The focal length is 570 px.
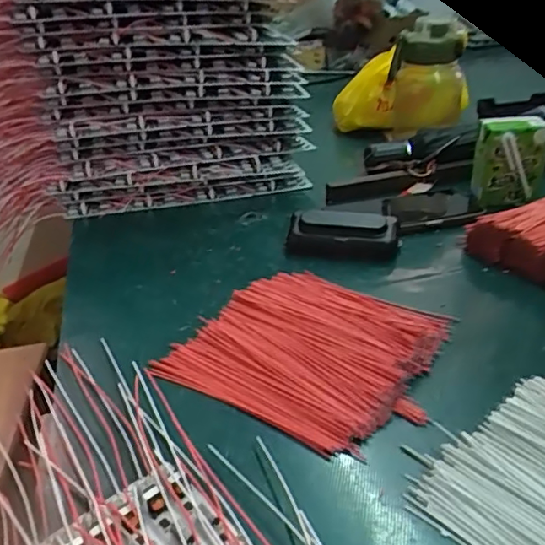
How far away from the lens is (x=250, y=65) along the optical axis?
0.643 metres

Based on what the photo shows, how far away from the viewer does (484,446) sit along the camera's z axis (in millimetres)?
317

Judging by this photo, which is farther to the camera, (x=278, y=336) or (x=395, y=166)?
(x=395, y=166)

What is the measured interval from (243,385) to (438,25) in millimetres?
504

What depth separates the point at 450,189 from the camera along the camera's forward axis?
0.686m

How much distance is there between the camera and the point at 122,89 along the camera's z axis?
63.4cm

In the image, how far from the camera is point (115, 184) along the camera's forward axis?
65.9 cm

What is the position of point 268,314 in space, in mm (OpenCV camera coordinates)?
(-3, 32, 432)

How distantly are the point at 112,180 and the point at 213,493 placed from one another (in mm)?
447

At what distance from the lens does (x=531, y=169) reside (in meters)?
0.595

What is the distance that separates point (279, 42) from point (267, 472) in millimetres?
486

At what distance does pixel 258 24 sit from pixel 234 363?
16.88 inches

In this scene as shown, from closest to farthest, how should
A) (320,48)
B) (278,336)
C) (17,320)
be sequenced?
(278,336)
(320,48)
(17,320)

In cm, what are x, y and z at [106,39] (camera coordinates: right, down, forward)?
(-17.8, -25.0, 60.9)

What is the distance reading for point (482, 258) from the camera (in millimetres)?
523

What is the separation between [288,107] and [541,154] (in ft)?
0.917

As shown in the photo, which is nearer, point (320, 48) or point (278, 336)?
point (278, 336)

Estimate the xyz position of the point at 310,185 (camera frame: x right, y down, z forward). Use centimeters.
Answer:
(4.6, -10.7, 69.8)

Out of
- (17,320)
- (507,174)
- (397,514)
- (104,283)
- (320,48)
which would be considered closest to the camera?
(397,514)

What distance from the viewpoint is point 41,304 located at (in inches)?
54.47

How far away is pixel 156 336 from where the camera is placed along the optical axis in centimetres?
43.9

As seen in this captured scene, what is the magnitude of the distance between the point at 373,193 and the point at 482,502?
0.424 metres

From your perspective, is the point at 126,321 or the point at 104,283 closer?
the point at 126,321
